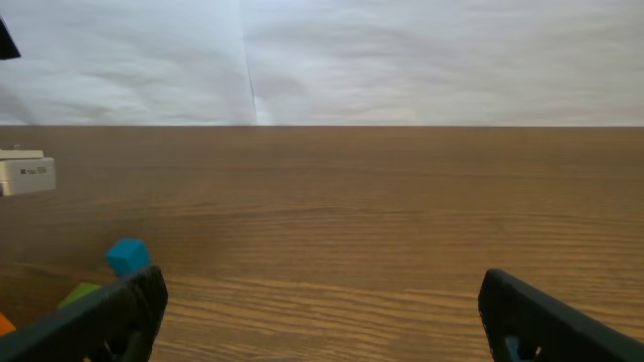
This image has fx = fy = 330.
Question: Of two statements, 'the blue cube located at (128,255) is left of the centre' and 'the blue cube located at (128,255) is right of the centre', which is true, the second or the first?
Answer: the first

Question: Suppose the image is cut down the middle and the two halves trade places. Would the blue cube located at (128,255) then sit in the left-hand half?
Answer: no

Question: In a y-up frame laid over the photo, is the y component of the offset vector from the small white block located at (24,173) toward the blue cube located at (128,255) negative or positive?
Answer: negative

